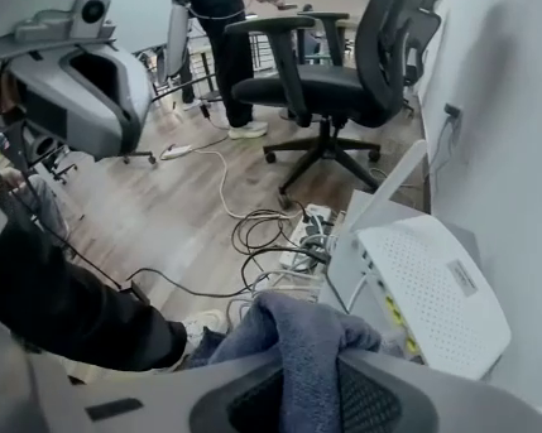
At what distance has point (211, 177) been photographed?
1.123 metres

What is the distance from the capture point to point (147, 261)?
784 millimetres

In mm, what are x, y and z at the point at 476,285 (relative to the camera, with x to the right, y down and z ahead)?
(202, 61, 112)

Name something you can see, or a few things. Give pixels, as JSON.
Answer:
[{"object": "blue-grey terry cloth", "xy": [289, 335]}]

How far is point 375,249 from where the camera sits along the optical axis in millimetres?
162

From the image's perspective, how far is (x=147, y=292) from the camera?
2.237ft

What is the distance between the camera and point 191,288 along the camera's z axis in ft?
2.172

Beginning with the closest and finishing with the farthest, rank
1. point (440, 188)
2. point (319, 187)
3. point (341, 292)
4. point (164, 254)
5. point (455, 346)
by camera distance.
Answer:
point (455, 346) → point (341, 292) → point (440, 188) → point (164, 254) → point (319, 187)

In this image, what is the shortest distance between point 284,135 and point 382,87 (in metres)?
0.934

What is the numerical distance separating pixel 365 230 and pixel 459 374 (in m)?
0.163

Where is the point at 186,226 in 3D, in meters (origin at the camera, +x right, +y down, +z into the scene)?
(-0.389, 0.038, 0.882)

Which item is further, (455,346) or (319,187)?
(319,187)

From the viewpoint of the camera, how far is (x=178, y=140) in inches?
63.54

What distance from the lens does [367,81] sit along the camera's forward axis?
1.490ft

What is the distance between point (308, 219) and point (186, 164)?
3.456 ft

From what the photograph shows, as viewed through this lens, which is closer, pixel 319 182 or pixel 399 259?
pixel 399 259

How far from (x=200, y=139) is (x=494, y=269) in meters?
1.791

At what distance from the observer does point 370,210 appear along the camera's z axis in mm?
180
